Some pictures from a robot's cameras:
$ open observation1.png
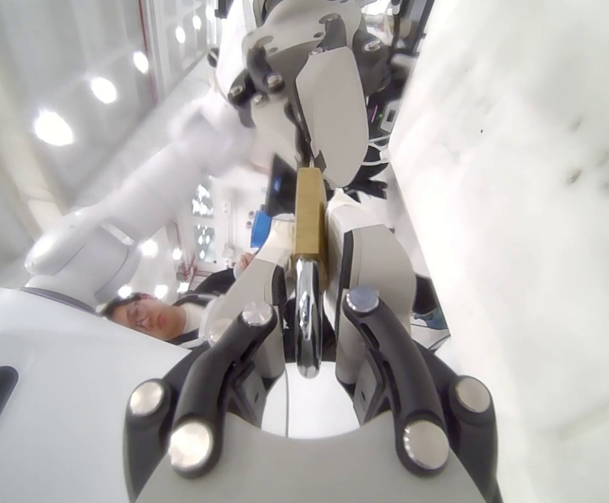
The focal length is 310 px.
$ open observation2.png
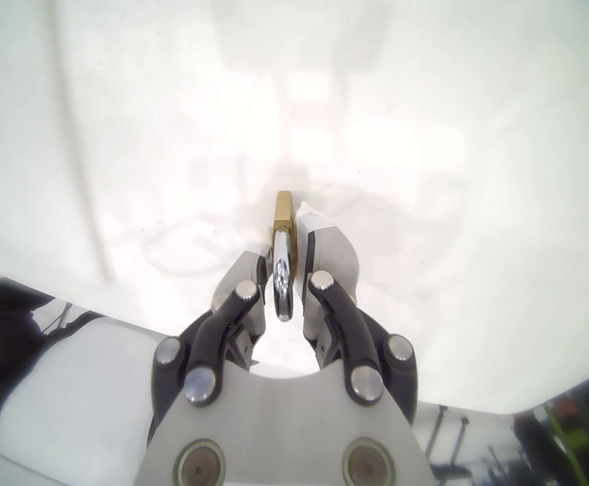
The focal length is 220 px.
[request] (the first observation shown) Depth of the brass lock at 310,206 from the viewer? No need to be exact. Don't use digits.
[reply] twelve centimetres
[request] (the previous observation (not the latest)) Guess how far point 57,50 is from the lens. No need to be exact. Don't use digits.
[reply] three hundred fifteen centimetres
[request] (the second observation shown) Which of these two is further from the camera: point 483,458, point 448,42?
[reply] point 483,458
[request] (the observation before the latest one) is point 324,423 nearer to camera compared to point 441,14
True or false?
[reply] true
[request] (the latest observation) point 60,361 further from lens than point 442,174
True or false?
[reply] true
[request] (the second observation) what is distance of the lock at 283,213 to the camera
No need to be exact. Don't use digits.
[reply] ten centimetres
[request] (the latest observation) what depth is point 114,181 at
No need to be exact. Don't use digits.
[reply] thirteen centimetres
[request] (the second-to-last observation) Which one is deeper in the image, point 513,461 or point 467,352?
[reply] point 467,352
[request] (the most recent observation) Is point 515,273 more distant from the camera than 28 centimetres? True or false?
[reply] false
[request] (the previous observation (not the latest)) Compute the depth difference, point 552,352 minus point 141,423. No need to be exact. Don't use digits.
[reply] eleven centimetres
